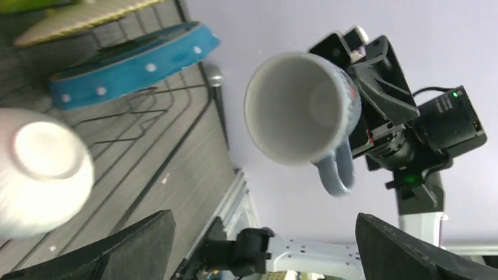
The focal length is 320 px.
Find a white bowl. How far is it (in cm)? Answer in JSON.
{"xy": [25, 156], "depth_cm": 24.1}
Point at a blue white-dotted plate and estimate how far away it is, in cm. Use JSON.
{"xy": [133, 65], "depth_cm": 27.9}
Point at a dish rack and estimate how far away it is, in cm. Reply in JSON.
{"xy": [129, 127], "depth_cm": 48.5}
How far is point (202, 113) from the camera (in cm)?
71.8
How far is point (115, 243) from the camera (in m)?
0.096
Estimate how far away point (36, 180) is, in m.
0.246
